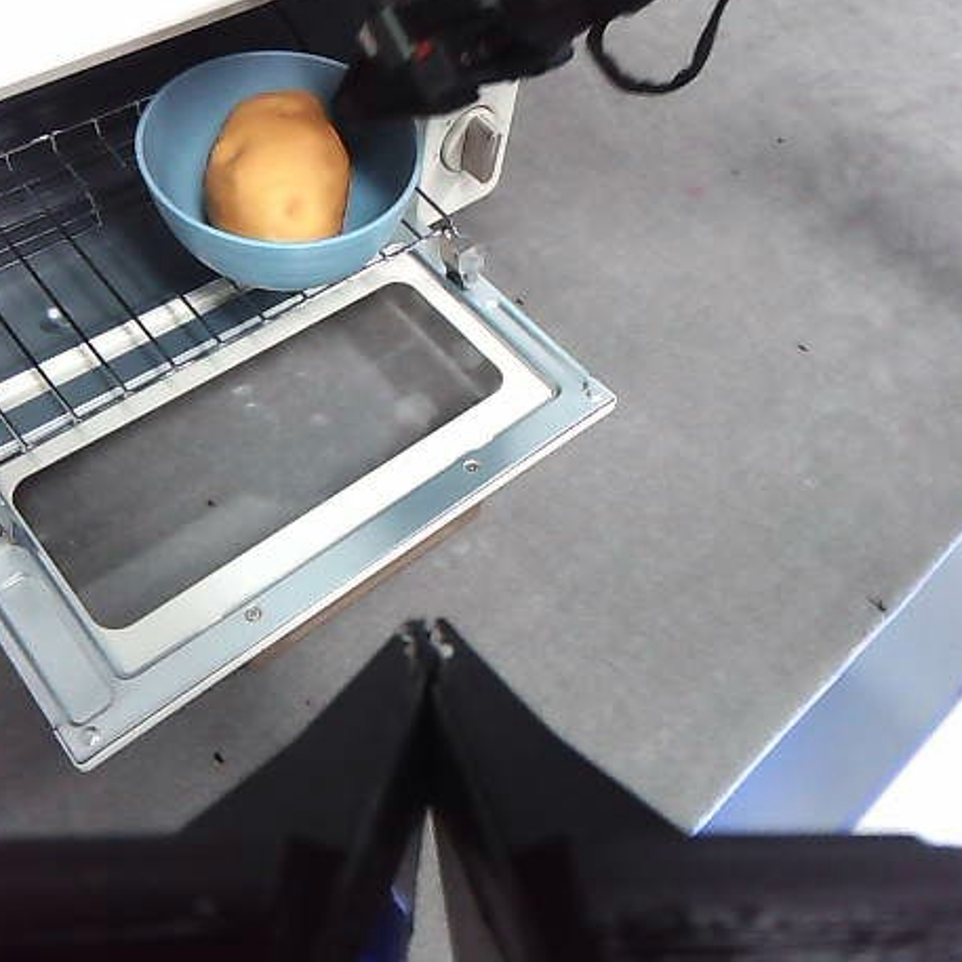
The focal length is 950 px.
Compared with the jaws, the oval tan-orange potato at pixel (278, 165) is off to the left.
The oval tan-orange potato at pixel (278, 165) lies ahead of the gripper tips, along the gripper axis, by 315 millimetres.
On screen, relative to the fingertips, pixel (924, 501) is higher.
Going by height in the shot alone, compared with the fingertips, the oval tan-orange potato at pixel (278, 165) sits higher.
